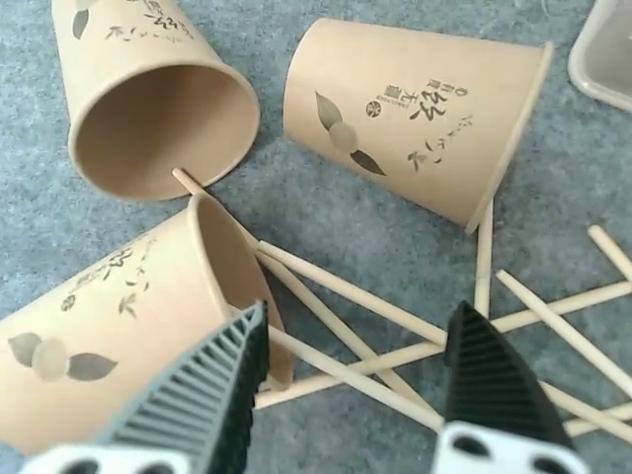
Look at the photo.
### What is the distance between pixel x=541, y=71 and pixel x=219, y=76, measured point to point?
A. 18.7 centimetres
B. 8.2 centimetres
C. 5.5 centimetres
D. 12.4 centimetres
D

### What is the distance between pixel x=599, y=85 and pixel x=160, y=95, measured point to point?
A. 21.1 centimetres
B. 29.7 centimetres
A

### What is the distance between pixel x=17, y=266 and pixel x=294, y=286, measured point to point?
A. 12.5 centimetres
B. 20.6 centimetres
A

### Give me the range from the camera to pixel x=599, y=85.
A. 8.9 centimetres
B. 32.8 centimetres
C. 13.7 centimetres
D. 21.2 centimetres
D

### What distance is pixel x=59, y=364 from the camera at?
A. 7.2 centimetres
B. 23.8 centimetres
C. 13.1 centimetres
C

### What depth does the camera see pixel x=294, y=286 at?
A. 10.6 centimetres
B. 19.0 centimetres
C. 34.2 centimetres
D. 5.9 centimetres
B

